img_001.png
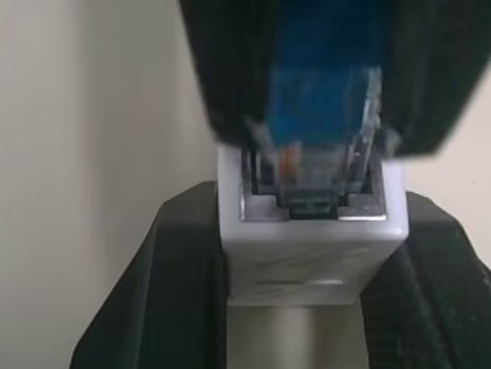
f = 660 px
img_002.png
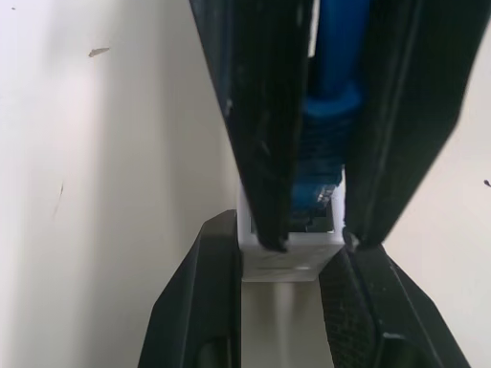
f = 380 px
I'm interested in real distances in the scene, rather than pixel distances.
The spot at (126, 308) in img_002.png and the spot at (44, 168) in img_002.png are 0.05 m apart.
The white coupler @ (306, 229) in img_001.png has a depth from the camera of 0.07 m.
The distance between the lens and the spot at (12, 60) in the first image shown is 0.11 m.
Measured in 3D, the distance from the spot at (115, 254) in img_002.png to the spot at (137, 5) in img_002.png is 0.08 m.
